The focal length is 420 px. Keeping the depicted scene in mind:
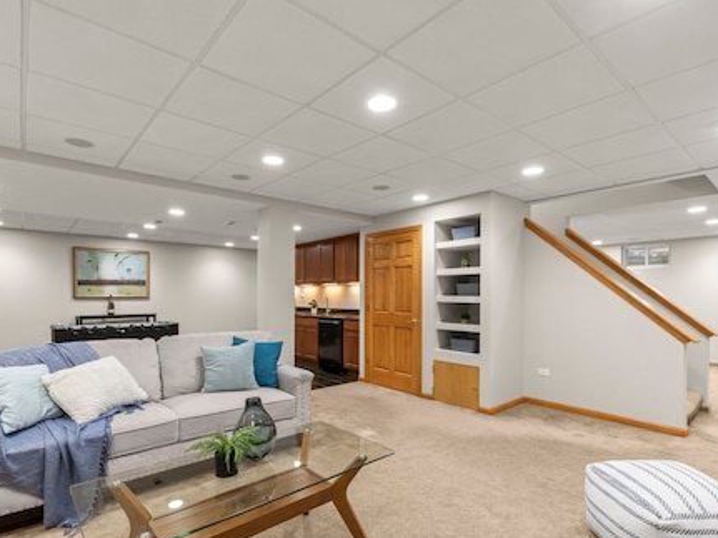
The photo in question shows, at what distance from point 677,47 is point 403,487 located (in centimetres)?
283

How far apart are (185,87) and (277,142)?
0.91 meters

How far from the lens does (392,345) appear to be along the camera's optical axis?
18.9 feet

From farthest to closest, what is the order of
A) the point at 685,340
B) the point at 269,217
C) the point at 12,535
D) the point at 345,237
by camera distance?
the point at 345,237
the point at 269,217
the point at 685,340
the point at 12,535

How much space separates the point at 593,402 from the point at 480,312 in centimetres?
152

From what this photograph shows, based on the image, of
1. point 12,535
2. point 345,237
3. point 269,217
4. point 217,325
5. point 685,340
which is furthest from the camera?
point 217,325

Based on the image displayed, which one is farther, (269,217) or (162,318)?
(162,318)

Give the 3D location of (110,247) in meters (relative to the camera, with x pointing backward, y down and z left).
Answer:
(-7.71, -0.38, 4.69)

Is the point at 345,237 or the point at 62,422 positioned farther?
the point at 345,237

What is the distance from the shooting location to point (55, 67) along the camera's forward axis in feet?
7.04

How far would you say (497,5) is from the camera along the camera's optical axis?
5.86 feet

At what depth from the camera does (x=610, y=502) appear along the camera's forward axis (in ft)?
6.85

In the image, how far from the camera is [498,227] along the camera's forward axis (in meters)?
4.85

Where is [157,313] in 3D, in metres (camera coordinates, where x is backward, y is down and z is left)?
(-8.23, 0.94, 4.10)

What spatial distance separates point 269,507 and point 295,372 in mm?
1851

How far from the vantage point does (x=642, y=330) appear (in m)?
4.31

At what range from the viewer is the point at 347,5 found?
177cm

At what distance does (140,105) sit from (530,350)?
185 inches

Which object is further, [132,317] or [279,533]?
[132,317]

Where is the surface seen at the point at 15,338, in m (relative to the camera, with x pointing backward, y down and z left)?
(-6.68, 1.19, 5.77)

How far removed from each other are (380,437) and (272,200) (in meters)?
2.94

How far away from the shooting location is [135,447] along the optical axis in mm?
2477

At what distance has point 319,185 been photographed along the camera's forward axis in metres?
4.45
